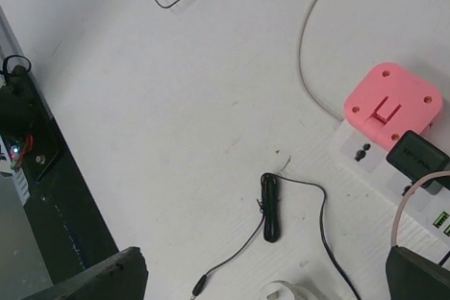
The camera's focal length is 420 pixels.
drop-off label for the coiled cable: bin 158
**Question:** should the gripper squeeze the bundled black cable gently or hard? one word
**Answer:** Gently

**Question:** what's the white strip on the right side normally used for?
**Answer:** It's used to power several devices from one outlet.

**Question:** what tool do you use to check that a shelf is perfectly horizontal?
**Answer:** A spirit level

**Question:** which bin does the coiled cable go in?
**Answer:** Bin 158

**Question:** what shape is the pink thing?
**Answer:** It's a boxy square with rounded corners.

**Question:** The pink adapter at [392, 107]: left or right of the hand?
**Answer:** right

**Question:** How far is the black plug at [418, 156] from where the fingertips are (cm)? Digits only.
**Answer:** 16.1

